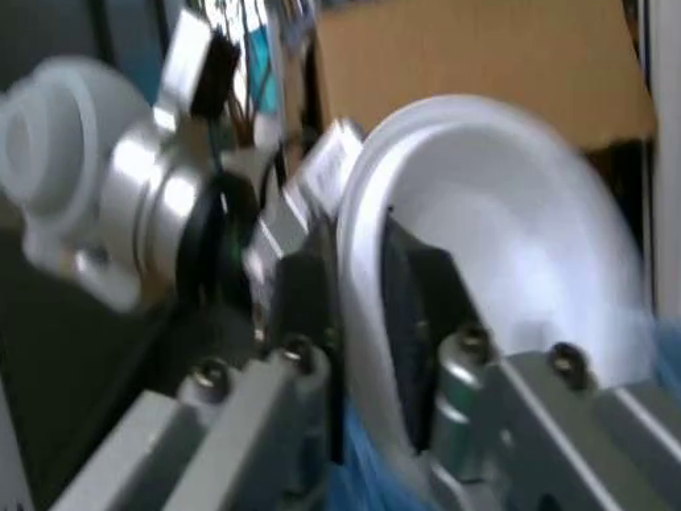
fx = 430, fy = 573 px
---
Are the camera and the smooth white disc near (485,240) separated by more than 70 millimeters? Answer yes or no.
Yes.

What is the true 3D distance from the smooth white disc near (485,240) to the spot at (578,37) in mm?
About 418 millimeters.

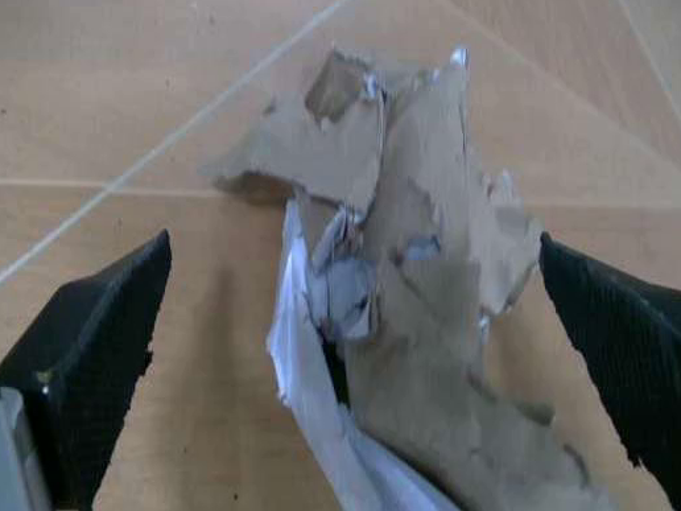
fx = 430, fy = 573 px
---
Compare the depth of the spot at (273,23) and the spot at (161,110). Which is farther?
The spot at (273,23).

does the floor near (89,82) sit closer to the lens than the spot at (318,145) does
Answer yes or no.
No.

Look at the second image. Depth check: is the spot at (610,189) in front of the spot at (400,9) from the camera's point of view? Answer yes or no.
Yes.

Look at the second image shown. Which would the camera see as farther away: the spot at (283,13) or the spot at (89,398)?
The spot at (283,13).

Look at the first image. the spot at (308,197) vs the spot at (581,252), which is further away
The spot at (308,197).

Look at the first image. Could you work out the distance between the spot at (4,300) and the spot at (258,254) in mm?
About 554 millimeters.

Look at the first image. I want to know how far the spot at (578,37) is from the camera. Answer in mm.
About 477 millimeters.

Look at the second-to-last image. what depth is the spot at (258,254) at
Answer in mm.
About 229 millimeters.

